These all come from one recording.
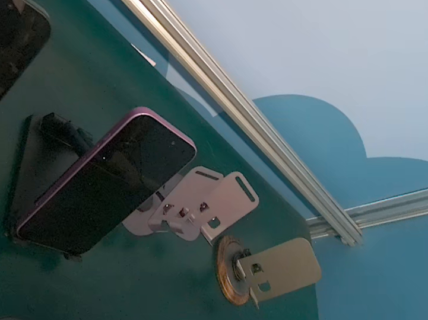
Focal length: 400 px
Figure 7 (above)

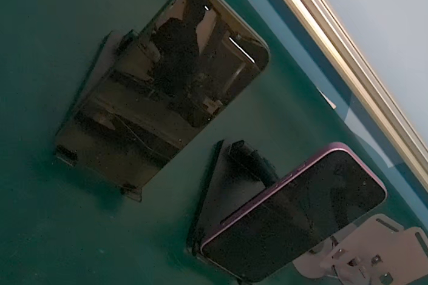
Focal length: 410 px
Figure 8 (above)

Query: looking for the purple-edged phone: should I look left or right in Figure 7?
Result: Left
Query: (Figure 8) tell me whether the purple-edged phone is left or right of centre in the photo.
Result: Right
